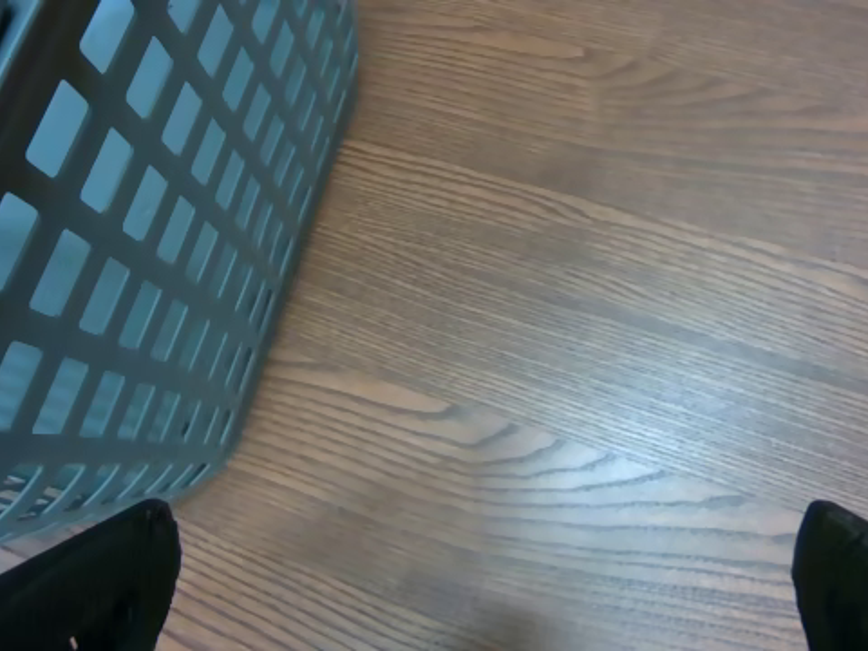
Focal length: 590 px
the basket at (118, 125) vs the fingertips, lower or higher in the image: Higher.
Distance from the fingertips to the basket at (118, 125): 175 mm.
